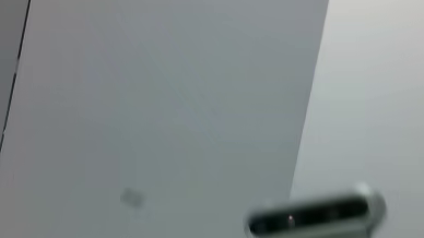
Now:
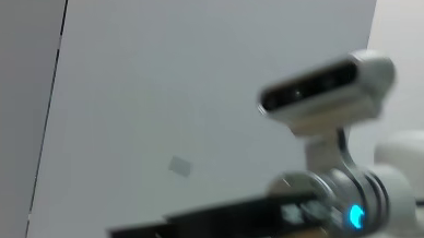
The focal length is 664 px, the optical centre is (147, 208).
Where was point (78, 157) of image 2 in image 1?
[31, 185]
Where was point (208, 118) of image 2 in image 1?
[160, 150]
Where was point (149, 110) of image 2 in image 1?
[103, 141]
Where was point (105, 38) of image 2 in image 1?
[61, 70]
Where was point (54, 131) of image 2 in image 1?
[8, 158]
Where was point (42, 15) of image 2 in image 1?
out of view
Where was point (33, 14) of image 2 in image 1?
out of view
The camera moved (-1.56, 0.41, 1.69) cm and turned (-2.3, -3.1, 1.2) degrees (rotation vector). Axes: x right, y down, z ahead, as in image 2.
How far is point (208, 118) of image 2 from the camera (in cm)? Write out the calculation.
Match in image 1: (160, 150)
Lens distortion: small
Without the rotation = (160, 150) rotated by (2.3, 3.1, -1.2) degrees = (195, 122)
Parallax in x = 195 - 208 = -13 px
Pixels from centre = 195 - 147 = 48 px
Depth = (focal length × move right - pixels from centre × move ahead) / parallax = (664 × (-1.56) - 48 × 1.69) / (-13) = (-1035.84 - 81.12) / (-13) = -1116.96 / (-13) = 85.9 cm
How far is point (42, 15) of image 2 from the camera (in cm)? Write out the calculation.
Match in image 1: out of view, so can't triangulate
Estimated depth ≈ 87.6 cm
